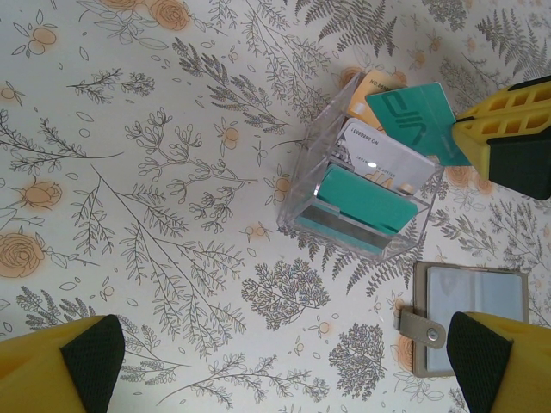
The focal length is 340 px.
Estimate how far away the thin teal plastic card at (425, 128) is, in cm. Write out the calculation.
Physical size ≈ 4.8 cm
Opposite edges: (393, 138), (455, 119)
Size in pixels = √((455 − 393)² + (138 − 119)²) = 65 px
Distance from the camera = focal length × physical size ÷ size in pixels = 340 × 4.8 ÷ 65 = 25.1 cm
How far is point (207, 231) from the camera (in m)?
0.25
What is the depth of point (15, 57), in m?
0.21
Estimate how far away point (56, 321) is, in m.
0.20
